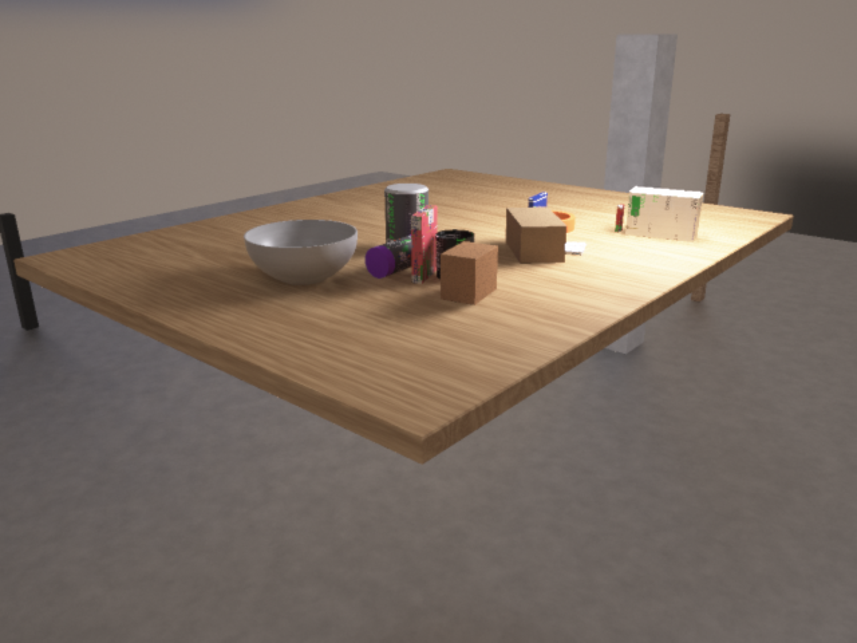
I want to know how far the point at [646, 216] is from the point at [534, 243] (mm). 278 mm
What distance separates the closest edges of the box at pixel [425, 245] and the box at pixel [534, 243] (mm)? 139 mm
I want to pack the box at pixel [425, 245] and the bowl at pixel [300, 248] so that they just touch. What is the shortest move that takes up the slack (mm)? 85 mm
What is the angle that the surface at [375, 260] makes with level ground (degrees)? 90°
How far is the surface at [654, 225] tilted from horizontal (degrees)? 90°
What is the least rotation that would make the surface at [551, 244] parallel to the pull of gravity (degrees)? 0°
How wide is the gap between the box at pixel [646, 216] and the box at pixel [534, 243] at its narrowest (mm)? 158 mm
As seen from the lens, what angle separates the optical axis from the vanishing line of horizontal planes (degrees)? 21°
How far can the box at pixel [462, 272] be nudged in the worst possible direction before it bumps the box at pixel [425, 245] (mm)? 55 mm
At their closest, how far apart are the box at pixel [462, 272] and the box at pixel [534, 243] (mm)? 136 mm
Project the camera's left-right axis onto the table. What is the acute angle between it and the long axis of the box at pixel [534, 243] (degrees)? 86°
